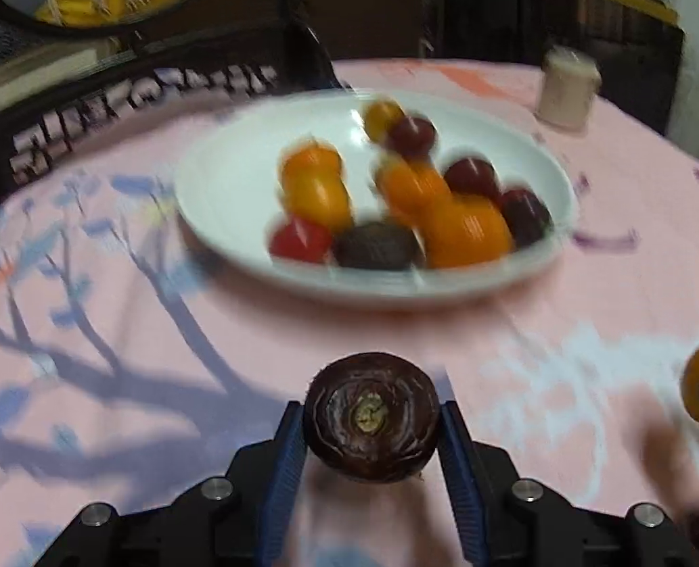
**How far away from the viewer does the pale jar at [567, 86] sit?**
The pale jar at [567, 86] sits about 371 millimetres away.

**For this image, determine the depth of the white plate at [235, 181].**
It's 273 millimetres away.

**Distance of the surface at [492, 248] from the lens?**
It's 192 millimetres away.

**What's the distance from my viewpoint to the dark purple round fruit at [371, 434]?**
Approximately 107 millimetres.

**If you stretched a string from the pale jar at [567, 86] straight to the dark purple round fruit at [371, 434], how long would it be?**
434 millimetres or so.

